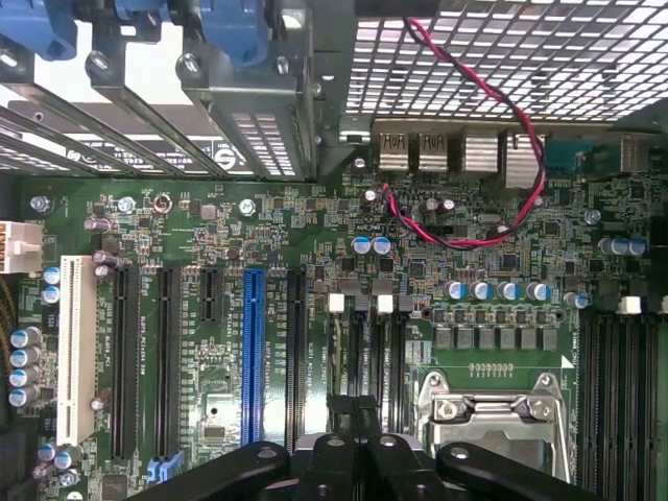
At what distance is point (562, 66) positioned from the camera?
11.9 centimetres

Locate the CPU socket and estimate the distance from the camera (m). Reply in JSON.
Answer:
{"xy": [491, 418], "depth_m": 0.195}

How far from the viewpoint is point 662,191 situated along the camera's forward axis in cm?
20.6

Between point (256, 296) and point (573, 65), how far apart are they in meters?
0.150

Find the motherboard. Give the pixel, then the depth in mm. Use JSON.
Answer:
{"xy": [209, 209], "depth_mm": 200}

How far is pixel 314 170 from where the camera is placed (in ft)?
0.617

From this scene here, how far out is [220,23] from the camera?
3.13 inches

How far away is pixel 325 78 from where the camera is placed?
0.131 metres

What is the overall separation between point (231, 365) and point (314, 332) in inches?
1.72

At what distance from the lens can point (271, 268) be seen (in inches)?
7.88

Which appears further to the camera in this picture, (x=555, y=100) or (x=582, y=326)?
(x=582, y=326)

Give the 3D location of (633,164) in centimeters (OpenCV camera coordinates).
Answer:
(13.2, -4.0, 17.9)

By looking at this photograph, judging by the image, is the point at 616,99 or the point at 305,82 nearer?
the point at 305,82

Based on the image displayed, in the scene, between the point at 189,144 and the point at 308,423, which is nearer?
the point at 189,144

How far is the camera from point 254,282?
193 mm

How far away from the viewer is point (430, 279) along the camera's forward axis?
0.202m

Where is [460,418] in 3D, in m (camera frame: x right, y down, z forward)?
(0.062, 0.078, 0.197)

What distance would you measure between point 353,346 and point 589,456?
0.425ft

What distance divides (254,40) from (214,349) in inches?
6.01
